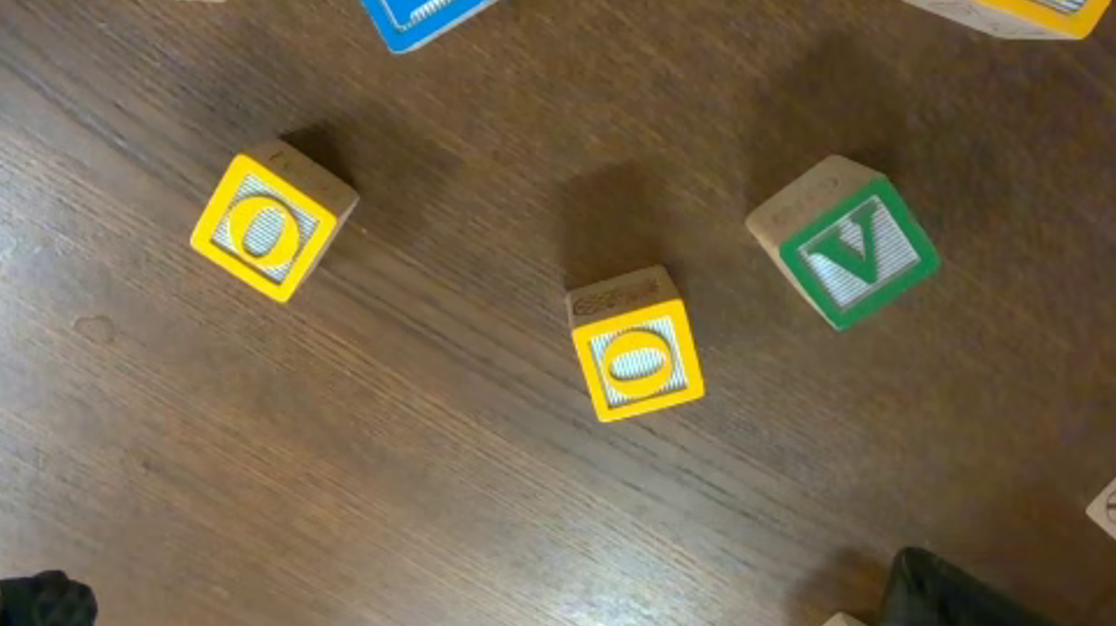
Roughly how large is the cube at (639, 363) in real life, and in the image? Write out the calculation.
Actual size ~ 4.0 cm
Endpoints: (617, 276), (651, 411)
Size in pixels = sqrt((651 - 617)**2 + (411 - 276)**2) = 139 px
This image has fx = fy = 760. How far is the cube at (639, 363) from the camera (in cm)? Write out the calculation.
Distance from the camera = focal length * actual size / size in pixels = 760 * 4.0 / 139 = 21.9 cm
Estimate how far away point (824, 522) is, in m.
0.25
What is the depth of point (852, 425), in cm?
23.9
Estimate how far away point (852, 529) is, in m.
0.25
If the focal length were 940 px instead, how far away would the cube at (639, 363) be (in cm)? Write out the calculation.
Distance from the camera = focal length * actual size / size in pixels = 940 * 4.0 / 139 = 27.1 cm
